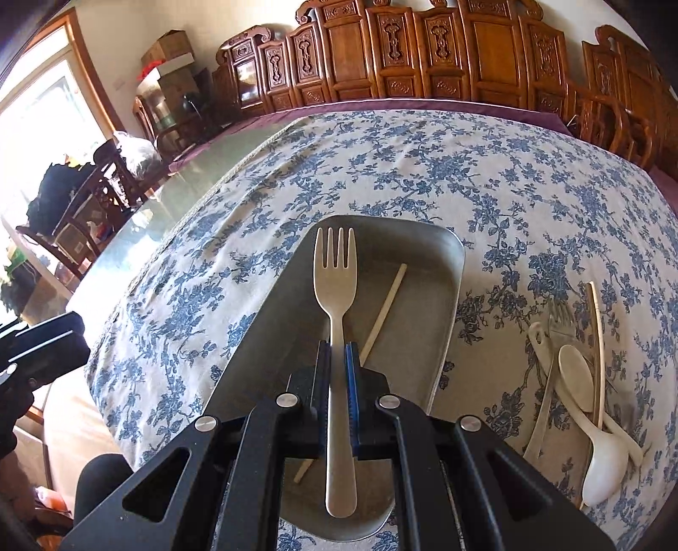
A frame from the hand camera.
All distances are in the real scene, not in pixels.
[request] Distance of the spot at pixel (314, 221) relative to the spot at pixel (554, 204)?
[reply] 30.8 cm
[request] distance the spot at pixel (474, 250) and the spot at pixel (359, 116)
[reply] 49.3 cm
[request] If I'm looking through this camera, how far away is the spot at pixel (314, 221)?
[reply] 30.5 cm
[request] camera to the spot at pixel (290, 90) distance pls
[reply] 116.6 cm
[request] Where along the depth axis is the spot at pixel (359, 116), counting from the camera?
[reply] 53.3 cm
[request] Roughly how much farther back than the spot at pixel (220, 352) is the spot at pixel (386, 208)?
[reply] 6.7 cm
